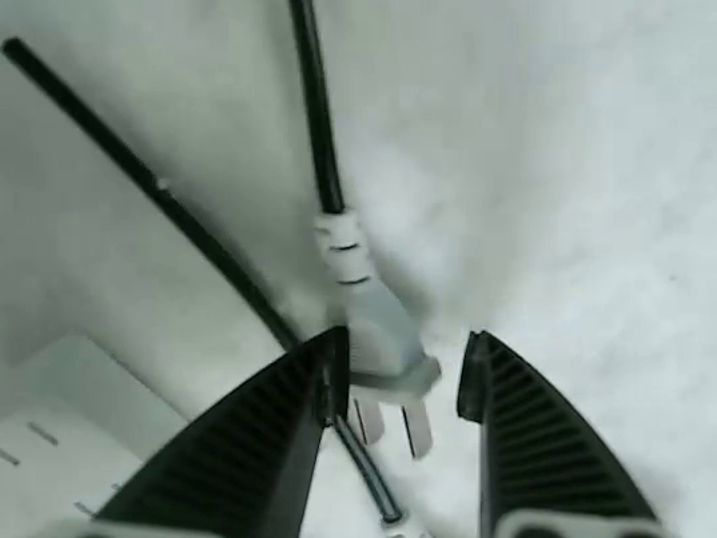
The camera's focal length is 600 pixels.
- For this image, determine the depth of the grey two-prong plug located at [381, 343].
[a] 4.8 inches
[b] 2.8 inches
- [a] 4.8 inches
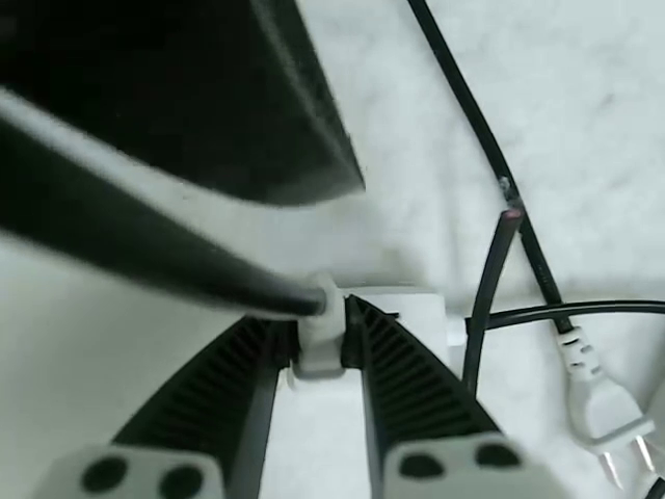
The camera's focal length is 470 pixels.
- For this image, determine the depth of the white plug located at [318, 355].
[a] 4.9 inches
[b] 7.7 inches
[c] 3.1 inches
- [a] 4.9 inches
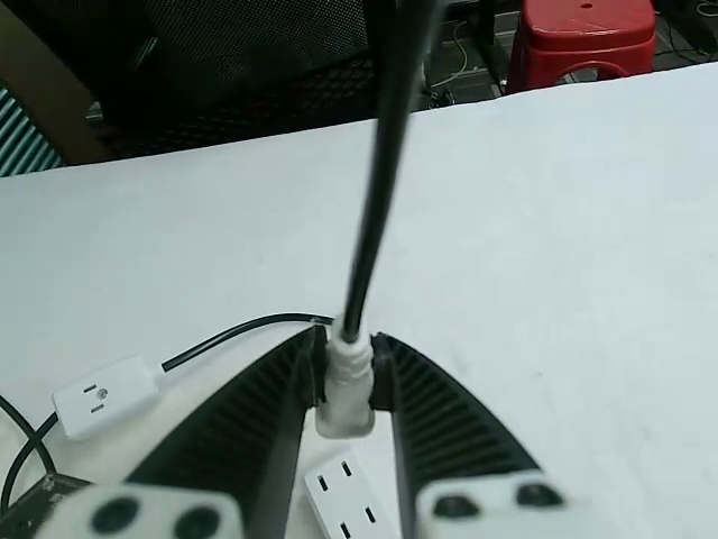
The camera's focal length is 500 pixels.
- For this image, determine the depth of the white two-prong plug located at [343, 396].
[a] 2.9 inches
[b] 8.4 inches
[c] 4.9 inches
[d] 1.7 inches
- [c] 4.9 inches
